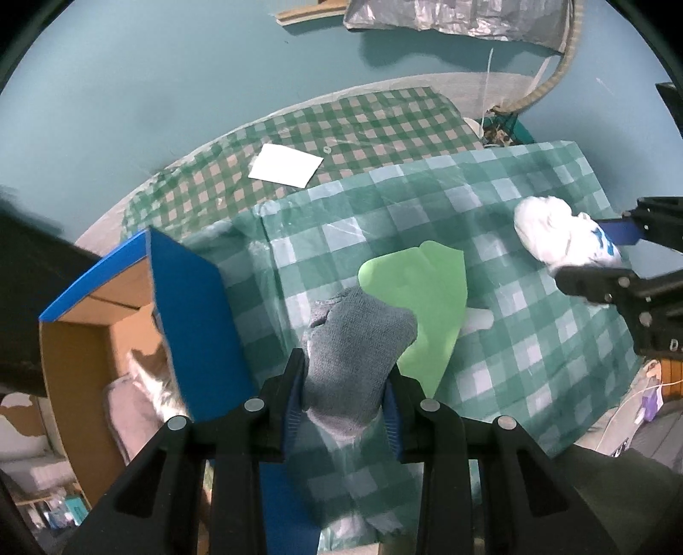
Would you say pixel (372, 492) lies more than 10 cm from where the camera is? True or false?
true
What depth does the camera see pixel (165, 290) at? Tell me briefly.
Close to 14 cm.
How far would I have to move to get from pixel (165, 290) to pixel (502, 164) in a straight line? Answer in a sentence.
That's roughly 38 cm.
